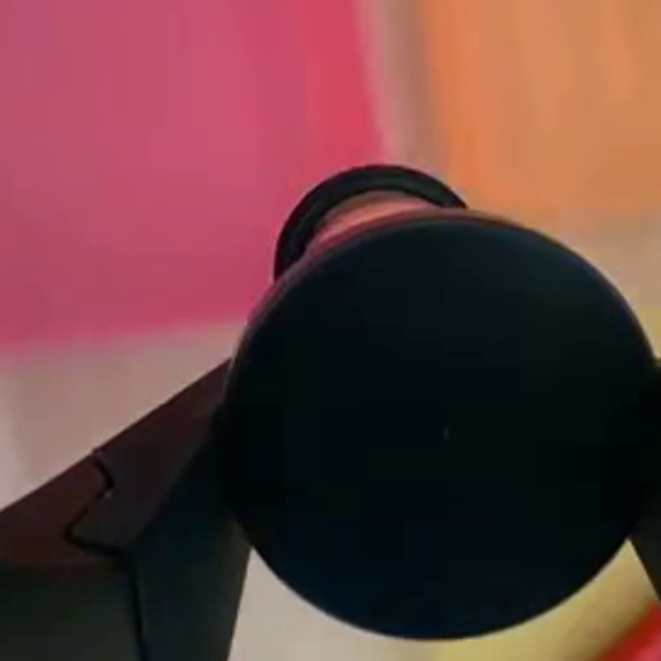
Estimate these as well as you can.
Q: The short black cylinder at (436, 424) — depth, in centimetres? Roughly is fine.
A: 8
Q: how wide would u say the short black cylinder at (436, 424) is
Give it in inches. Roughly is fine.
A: 2
